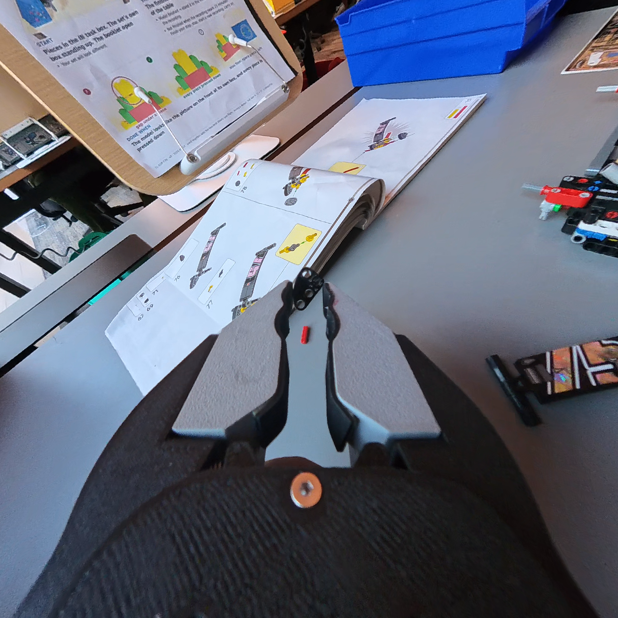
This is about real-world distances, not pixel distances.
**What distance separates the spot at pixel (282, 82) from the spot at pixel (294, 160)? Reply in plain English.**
From the spot at pixel (282, 82) to the spot at pixel (294, 160) it is 113 mm.

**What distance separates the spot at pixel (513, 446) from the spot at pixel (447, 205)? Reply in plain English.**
From the spot at pixel (513, 446) to the spot at pixel (447, 205) it is 209 mm.

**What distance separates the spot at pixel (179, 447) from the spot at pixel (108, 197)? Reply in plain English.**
From the spot at pixel (179, 447) to the spot at pixel (108, 197) it is 3497 mm.

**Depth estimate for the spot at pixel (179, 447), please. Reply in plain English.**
From the lens, the spot at pixel (179, 447) is about 60 mm away.

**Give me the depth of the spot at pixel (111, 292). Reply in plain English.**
In this image, the depth of the spot at pixel (111, 292) is roughly 349 mm.

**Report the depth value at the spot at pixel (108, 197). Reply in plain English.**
From the lens, the spot at pixel (108, 197) is about 2656 mm away.

